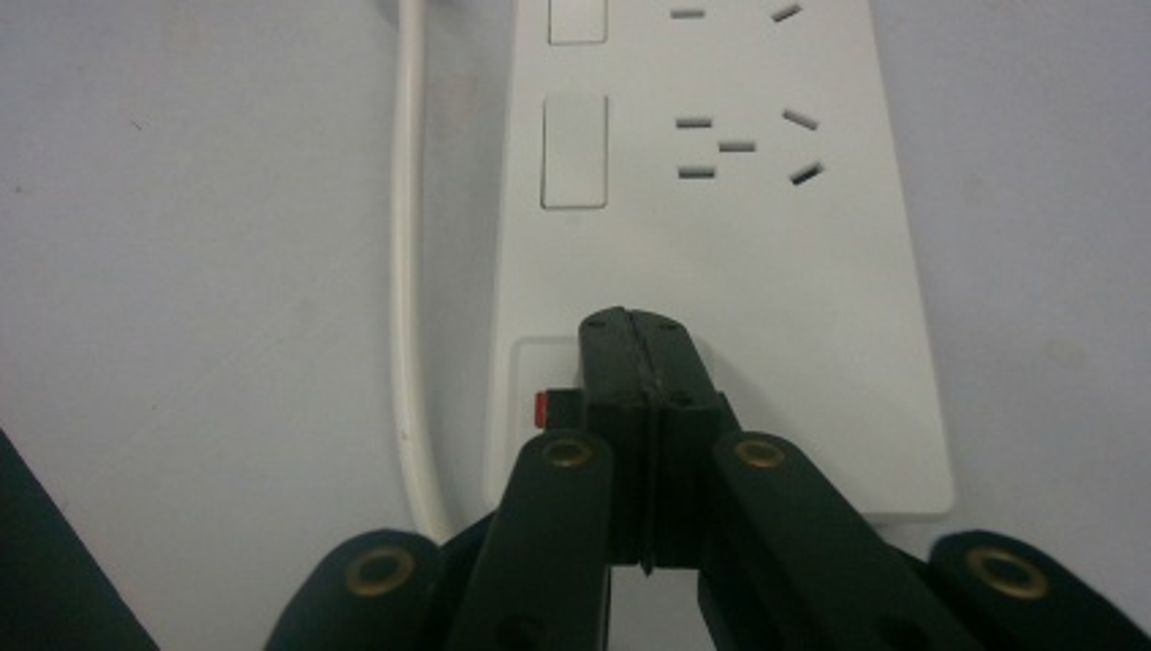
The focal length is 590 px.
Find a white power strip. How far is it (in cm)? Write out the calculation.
Pixel: (704, 199)
Edges: (498, 260), (913, 260)
Span in pixels = 913 - 498 = 415 px
Real span ≈ 8.3 cm
Depth = focal length * real span / span in pixels = 590 * 8.3 / 415 = 11.8 cm
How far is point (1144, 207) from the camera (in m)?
0.142
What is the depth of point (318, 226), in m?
0.153
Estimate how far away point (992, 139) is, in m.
0.150
